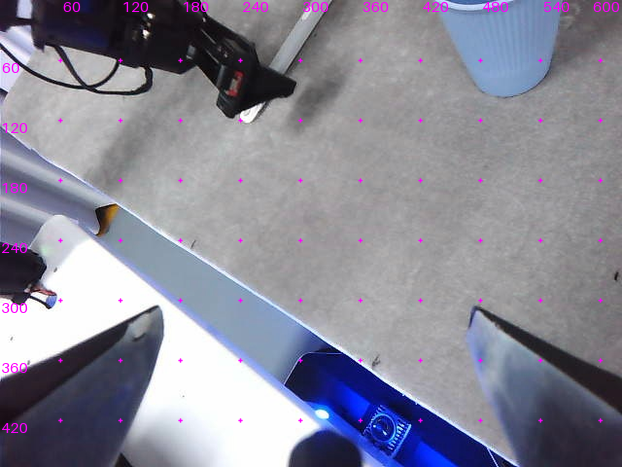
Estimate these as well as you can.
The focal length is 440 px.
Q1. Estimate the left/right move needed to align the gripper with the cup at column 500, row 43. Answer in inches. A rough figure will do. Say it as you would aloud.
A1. right: four inches

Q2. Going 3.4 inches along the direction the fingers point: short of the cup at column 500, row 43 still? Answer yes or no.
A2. yes

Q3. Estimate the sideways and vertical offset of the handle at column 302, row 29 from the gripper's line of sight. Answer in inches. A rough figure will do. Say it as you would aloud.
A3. left: one inch, up: four inches

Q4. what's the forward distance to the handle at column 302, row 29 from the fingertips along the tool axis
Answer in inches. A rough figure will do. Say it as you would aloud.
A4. fourteen inches

